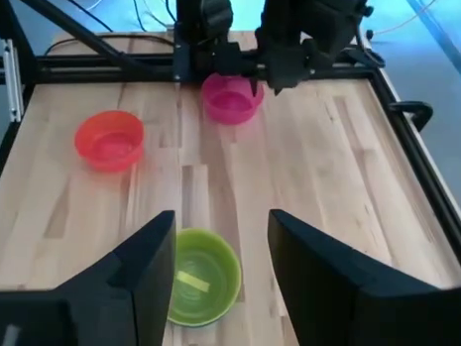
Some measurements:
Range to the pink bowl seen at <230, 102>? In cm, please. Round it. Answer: Roughly 65cm from the viewpoint.
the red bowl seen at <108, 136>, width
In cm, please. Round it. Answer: 12cm
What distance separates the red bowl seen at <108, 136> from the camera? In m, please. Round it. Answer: It's roughly 0.61m from the lens.
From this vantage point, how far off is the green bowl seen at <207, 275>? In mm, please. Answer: The green bowl seen at <207, 275> sits about 427mm away.
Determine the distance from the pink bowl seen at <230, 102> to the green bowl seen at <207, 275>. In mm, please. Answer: That's roughly 354mm.
